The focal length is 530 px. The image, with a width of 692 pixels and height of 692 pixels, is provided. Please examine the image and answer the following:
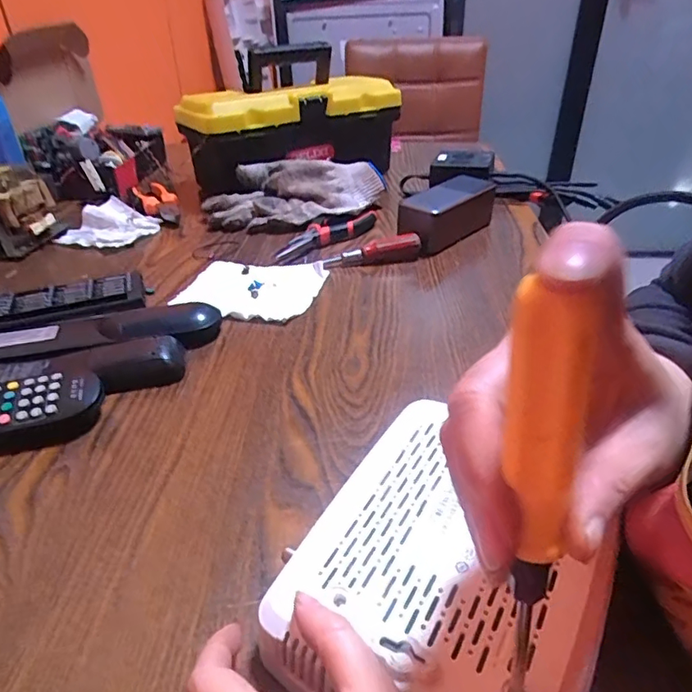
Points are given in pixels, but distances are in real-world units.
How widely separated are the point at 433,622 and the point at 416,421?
125mm

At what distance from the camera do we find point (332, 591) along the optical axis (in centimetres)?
22.9

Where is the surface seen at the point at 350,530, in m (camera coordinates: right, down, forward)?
(0.002, 0.089, 0.254)

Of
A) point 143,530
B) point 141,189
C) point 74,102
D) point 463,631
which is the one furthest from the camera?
point 74,102

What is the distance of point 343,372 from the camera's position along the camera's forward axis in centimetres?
41.1

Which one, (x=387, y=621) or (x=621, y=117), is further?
(x=621, y=117)

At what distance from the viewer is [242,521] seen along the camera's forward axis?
0.297m

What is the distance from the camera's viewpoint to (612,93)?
1733 millimetres

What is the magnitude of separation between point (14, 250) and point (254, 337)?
1.057 ft

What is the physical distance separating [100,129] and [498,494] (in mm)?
823

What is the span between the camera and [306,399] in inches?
15.11

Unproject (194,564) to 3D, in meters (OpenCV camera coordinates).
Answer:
(-0.079, 0.114, 0.276)

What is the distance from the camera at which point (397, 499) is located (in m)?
0.268

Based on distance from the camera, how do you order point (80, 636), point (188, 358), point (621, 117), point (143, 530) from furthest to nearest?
point (621, 117) > point (188, 358) > point (143, 530) > point (80, 636)

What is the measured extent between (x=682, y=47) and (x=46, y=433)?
2052mm

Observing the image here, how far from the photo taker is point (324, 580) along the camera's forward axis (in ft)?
0.767

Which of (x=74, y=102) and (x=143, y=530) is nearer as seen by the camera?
(x=143, y=530)

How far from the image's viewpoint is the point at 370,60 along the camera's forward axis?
1.257 meters

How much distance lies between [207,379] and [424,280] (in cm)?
24.8

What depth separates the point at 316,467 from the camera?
0.332 m

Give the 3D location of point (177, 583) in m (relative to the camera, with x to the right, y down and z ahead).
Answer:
(-0.085, 0.120, 0.268)

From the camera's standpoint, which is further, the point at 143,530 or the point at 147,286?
the point at 147,286

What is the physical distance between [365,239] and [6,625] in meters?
0.496
